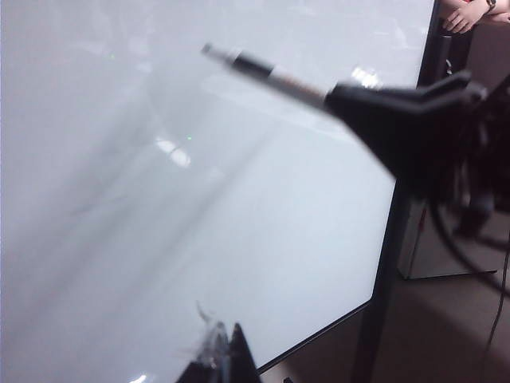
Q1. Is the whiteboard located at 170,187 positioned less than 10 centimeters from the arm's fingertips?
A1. No

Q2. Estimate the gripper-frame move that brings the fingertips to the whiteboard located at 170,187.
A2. Left 8.4 centimeters, then down 9.1 centimeters, then forward 25.1 centimeters

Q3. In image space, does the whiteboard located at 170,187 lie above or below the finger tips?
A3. Above

